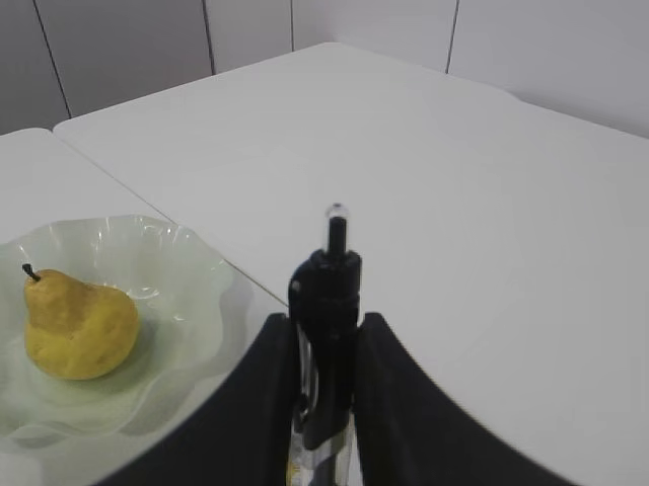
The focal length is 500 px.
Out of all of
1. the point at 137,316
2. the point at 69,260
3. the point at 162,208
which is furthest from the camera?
the point at 162,208

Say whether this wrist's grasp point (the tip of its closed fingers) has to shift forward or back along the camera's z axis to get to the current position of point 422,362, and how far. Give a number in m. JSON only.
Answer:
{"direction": "forward", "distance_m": 0.267}

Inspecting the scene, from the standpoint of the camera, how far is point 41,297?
1.088 feet

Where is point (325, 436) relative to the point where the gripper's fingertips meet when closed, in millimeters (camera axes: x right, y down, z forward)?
(1, 25, -4)

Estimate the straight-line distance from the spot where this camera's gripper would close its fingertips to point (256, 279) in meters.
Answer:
0.354

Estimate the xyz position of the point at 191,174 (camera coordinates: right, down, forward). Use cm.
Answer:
(-17.0, -6.2, 62.8)

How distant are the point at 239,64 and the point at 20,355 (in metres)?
1.188

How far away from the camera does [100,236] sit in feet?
1.486

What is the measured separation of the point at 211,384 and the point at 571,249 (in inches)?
14.39

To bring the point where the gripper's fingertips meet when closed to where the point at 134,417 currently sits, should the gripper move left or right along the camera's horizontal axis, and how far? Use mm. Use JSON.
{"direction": "left", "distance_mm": 124}

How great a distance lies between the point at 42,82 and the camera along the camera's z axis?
1258 mm

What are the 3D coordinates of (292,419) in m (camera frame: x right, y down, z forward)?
(-0.007, 0.041, 0.104)

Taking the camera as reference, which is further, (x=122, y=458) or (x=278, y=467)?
(x=122, y=458)

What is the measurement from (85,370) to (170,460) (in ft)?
1.080

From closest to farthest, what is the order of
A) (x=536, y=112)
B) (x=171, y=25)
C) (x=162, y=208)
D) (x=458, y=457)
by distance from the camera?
(x=458, y=457) → (x=162, y=208) → (x=536, y=112) → (x=171, y=25)

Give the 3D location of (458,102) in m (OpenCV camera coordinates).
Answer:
(0.214, -0.196, 0.808)

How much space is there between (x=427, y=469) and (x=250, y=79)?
90.7cm

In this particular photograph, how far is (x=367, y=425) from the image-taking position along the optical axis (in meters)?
0.095

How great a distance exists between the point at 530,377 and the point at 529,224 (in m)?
0.206

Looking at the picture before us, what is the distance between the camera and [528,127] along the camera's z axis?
2.396 ft

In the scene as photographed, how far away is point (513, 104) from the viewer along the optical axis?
796 millimetres

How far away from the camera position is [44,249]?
1.434ft

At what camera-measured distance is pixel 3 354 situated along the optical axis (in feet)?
1.273

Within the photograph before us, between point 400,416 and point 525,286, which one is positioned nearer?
point 400,416

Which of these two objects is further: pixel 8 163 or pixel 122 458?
pixel 8 163

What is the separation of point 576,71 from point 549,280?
445mm

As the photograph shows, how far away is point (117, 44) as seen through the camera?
1.337m
